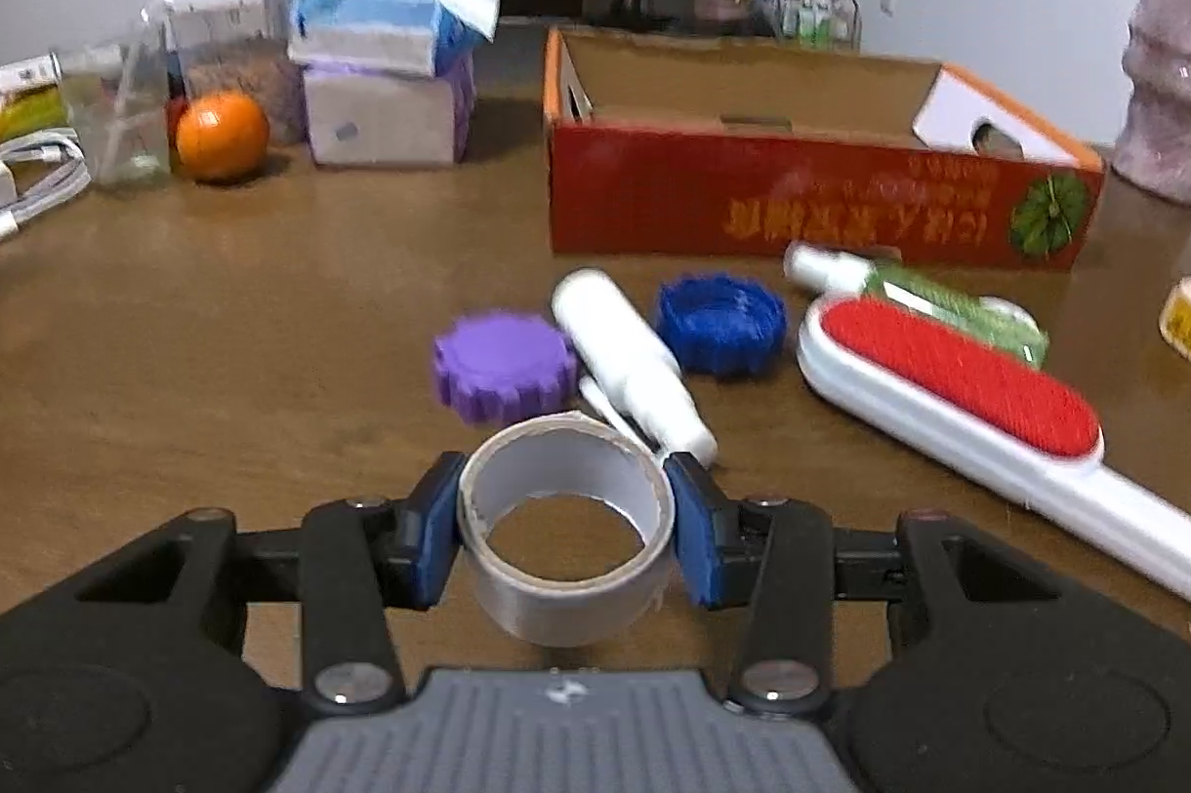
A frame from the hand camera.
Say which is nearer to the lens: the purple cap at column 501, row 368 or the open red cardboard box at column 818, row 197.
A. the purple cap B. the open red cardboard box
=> A. the purple cap
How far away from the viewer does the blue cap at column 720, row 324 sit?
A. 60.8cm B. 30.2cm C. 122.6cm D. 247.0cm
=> B. 30.2cm
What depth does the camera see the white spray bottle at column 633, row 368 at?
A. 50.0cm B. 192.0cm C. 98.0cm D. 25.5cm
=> D. 25.5cm
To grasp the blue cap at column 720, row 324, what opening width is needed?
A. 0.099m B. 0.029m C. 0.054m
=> C. 0.054m
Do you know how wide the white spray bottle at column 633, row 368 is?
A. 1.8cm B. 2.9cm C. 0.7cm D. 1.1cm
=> B. 2.9cm
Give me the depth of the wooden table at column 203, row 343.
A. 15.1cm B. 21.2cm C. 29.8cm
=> C. 29.8cm
